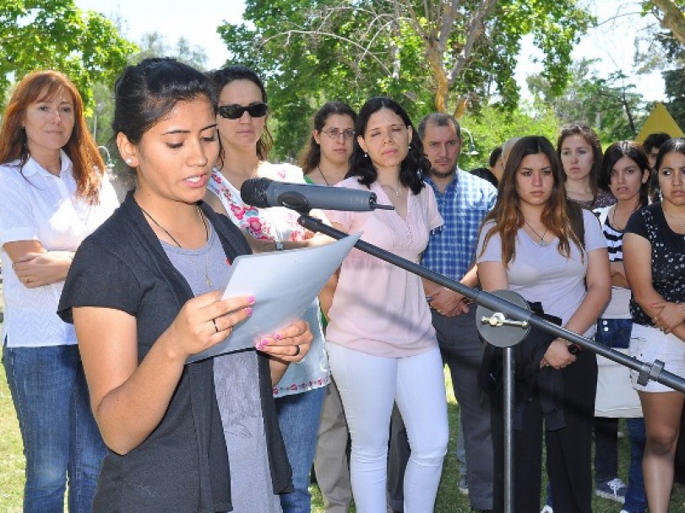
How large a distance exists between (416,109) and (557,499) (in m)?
20.6

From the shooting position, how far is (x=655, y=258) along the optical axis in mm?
4949

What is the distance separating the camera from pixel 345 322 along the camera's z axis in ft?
15.2

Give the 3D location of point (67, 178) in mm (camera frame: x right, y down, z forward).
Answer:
(-1213, -344, 4236)

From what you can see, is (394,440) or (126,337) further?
(394,440)

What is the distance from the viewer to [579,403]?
190 inches

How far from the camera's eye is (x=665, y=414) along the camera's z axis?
4.85 meters

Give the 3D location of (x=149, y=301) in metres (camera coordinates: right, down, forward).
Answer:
(-0.45, 0.10, 2.23)

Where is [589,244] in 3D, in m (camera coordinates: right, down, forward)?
(1.30, -0.06, 5.02)

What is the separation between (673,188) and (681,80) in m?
31.9

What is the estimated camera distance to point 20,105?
4157mm

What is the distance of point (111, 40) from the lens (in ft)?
61.7

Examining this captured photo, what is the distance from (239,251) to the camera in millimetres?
2554

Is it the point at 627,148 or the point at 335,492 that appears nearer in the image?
the point at 335,492

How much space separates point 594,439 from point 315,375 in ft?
12.4

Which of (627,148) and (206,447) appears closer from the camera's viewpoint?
(206,447)

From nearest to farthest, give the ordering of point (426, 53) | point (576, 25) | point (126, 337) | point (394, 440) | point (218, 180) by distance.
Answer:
point (126, 337)
point (218, 180)
point (394, 440)
point (426, 53)
point (576, 25)

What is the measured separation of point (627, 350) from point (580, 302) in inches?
38.9

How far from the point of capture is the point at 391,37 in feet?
69.3

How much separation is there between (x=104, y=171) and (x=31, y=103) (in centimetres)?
47

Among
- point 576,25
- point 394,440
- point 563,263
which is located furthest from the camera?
point 576,25

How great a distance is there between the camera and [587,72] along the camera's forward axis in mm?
53770

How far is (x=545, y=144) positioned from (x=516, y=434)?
151cm
